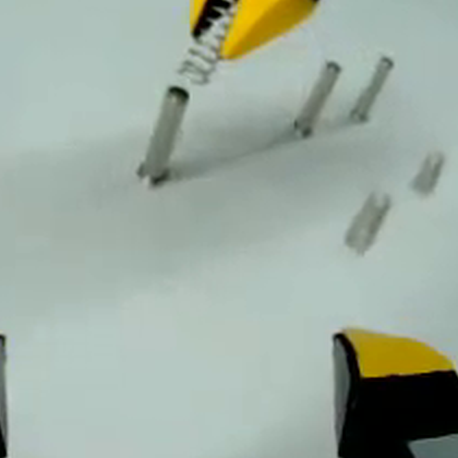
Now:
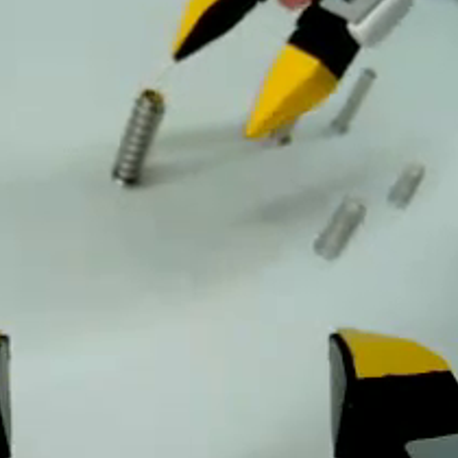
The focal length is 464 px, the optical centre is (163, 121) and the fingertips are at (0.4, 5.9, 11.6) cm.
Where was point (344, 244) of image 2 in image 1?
[373, 235]
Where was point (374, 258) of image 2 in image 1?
[401, 249]
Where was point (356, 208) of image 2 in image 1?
[383, 199]
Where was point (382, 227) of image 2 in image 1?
[407, 217]
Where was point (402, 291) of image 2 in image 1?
[427, 282]
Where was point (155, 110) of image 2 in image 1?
[181, 106]
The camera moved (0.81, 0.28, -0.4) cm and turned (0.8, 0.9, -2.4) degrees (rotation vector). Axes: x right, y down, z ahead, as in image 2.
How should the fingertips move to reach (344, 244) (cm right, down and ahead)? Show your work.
Match in image 1: (373, 235)
Lens distortion: too large to triangulate
Depth ≈ 25.4 cm
Right of the camera ≈ 10.8 cm
Down from the camera ≈ 7.3 cm
From the fingertips = (right, down, depth) - fingertips = (10.8, 7.3, 25.4) - (0.4, 5.9, 11.6) = (10.4, 1.4, 13.8) cm
Between the fingers? no
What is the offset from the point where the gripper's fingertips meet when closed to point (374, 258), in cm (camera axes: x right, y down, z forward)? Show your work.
Match in image 1: (401, 249)
Lens distortion: too large to triangulate
Depth ≈ 25.8 cm
Right of the camera ≈ 13.1 cm
Down from the camera ≈ 8.5 cm
From the fingertips = (right, down, depth) - fingertips = (13.1, 8.5, 25.8) - (0.4, 5.9, 11.6) = (12.7, 2.6, 14.2) cm
Between the fingers? no
